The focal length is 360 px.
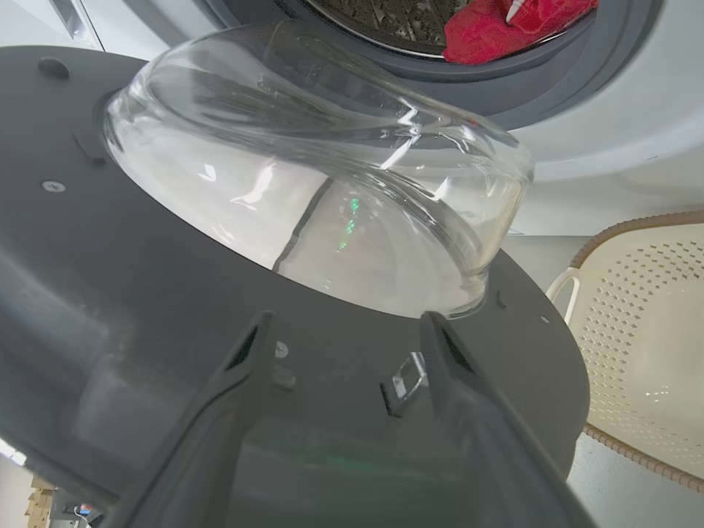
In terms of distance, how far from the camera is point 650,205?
397 mm

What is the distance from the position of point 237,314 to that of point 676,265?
1.503ft

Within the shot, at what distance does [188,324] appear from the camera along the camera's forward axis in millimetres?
116

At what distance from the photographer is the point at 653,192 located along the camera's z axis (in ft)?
1.219

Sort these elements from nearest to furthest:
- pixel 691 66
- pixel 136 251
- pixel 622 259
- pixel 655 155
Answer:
pixel 136 251
pixel 691 66
pixel 655 155
pixel 622 259

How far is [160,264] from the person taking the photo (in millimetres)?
126

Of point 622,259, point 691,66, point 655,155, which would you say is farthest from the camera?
point 622,259

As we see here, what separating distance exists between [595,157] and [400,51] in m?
0.222

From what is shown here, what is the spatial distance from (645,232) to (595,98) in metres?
0.187

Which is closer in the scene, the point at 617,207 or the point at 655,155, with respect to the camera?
the point at 655,155

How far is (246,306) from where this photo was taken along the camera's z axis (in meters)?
0.131

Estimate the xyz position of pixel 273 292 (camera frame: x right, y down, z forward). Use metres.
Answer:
(-0.031, 0.011, 0.140)

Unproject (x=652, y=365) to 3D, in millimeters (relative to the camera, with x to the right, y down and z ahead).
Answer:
(319, 108, 381)

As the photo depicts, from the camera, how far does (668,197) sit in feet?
1.199

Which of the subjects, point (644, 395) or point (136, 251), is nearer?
point (136, 251)

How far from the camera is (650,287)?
15.57 inches

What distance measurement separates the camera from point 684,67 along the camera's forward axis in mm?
235

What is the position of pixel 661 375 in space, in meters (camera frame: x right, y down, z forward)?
(0.331, 0.119, 0.383)

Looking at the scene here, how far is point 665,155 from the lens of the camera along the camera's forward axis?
319 millimetres

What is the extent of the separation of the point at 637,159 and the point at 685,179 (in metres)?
0.044

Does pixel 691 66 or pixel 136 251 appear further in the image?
pixel 691 66

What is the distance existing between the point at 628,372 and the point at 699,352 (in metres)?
0.089

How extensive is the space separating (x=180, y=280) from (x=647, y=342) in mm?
461
